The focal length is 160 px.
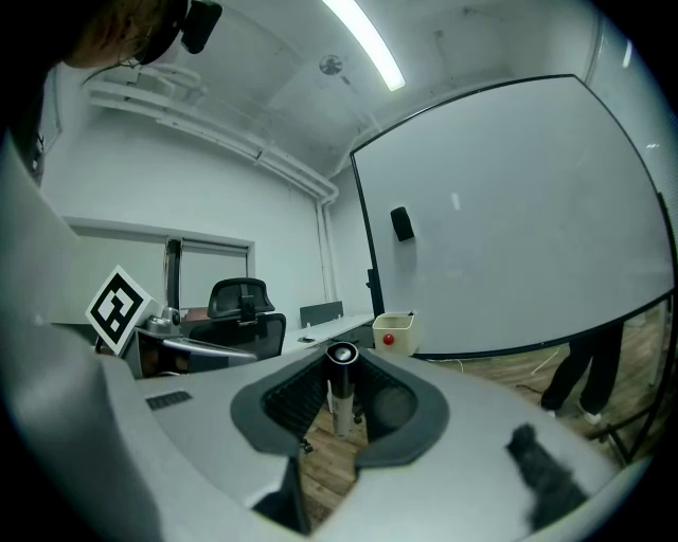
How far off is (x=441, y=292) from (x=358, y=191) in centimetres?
50.6

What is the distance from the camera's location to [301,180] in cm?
220.4

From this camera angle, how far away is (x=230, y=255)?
5.201 feet

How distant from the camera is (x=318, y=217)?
2683mm

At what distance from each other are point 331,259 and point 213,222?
175.0cm

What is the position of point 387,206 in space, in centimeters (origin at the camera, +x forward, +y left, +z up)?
(54.8, -16.6, 23.5)

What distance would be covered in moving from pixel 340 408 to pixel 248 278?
0.815 m

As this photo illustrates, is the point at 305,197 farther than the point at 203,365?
Yes

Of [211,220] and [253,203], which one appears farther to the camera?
[253,203]

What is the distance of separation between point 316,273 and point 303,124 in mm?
2355

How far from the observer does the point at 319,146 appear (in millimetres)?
2393

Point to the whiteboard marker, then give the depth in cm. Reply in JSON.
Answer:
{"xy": [340, 394], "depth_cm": 9.8}

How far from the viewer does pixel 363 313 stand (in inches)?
92.15

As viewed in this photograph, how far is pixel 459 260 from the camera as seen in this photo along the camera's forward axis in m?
0.398

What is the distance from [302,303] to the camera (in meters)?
2.044

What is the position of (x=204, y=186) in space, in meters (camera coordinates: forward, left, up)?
(1.282, 1.461, 0.906)

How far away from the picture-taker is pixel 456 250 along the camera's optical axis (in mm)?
404

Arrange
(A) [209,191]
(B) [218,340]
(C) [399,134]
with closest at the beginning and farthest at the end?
(C) [399,134] < (B) [218,340] < (A) [209,191]
